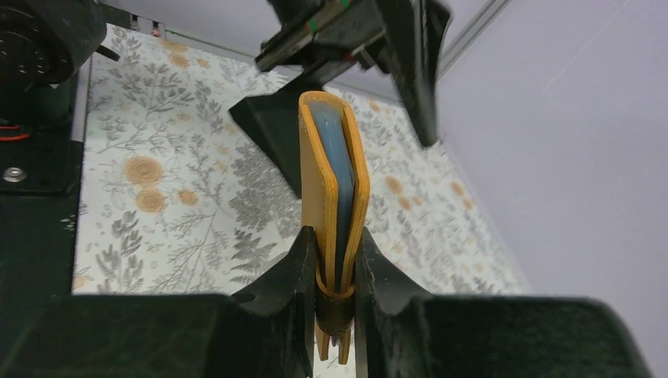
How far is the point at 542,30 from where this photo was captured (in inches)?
26.72

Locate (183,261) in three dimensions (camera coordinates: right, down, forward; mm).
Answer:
(-156, 70, 346)

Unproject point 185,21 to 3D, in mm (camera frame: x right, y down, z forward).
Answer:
(-276, -311, 613)

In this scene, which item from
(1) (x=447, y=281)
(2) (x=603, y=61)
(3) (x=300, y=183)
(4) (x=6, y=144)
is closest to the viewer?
(3) (x=300, y=183)

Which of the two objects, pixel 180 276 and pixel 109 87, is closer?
pixel 180 276

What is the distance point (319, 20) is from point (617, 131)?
616 mm

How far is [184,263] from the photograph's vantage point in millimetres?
345

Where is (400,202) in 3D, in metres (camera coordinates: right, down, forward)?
(0.112, 0.017, 0.603)

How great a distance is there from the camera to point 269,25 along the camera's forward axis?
26.42 inches

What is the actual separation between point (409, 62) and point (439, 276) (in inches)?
17.66

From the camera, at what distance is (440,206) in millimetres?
670

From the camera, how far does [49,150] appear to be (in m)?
0.33

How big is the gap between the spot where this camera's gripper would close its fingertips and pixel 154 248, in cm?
26.4

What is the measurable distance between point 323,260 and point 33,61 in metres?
0.30

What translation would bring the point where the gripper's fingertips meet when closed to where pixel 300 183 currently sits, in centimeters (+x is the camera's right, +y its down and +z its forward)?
(-2.4, -2.5, 7.9)

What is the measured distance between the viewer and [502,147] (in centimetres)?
73.9

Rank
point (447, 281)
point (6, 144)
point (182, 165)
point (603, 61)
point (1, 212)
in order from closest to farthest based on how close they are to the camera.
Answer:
point (1, 212) → point (6, 144) → point (182, 165) → point (447, 281) → point (603, 61)

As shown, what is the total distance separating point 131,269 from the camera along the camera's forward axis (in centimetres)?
31.7

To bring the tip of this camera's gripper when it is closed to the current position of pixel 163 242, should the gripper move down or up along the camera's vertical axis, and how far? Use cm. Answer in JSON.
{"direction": "down", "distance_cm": 3.2}

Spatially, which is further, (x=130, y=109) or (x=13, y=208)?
(x=130, y=109)

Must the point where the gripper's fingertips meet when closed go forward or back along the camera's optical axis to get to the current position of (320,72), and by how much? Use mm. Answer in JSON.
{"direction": "forward", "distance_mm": 104}

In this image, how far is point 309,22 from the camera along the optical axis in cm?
19.0

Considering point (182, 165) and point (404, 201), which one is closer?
point (182, 165)

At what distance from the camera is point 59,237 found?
299 millimetres

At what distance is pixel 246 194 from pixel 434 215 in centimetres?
36.3

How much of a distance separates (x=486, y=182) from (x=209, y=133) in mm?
596

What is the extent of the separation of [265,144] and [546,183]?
2.062ft
